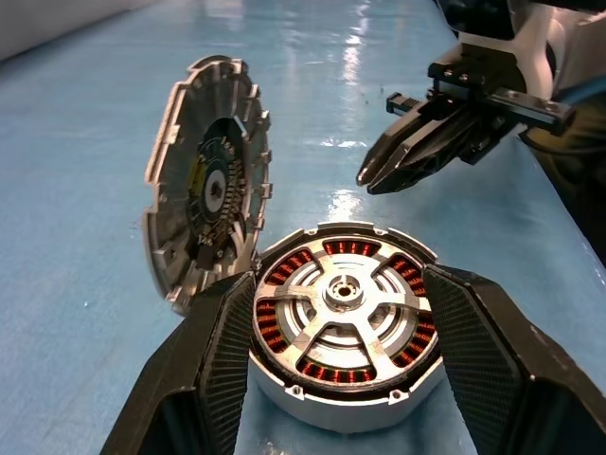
Query: Which object, point (192, 161) or point (359, 245), has more distance to the camera?
Result: Point (359, 245).
Query: Determine whether the open lid seen at (204, 191) or point (62, 204) is closer to the camera.
Result: The open lid seen at (204, 191).
Query: depth from camera for point (577, 56)
No need to be exact.
Result: 9 in.
Query: In this picture, how far from the camera is point (454, 370)? No need to be exact.
Result: 3 in.
Query: what is distance between the open lid seen at (204, 191) and point (359, 245)
No need to be exact.
Result: 3 in.
Query: Quick check: how far is point (220, 368) from point (62, 204)? No need to be exact.
Result: 10 in.
Query: how far is it point (454, 370) to point (549, 371)
No need to be exact.
Result: 1 in.
